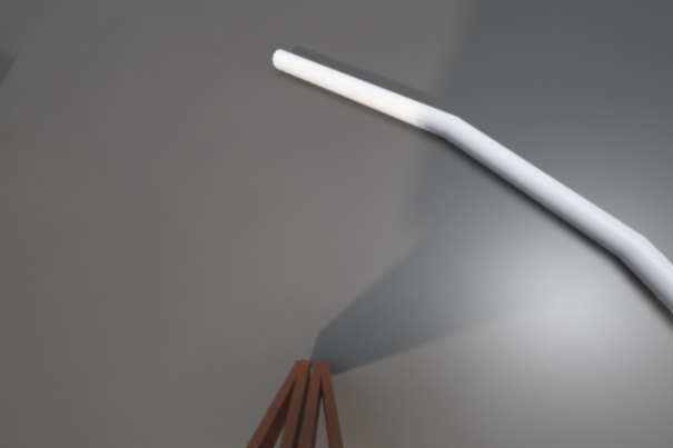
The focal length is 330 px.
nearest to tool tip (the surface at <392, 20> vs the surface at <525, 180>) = surface at <525, 180>
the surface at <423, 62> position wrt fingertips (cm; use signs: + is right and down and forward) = [+3.2, -7.7, +4.6]
